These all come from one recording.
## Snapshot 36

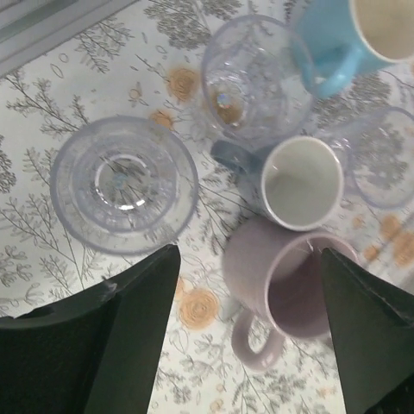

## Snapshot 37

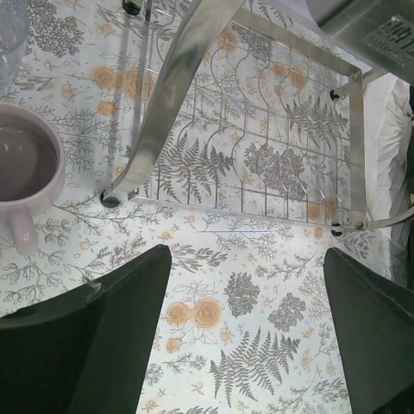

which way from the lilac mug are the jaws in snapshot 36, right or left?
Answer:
left
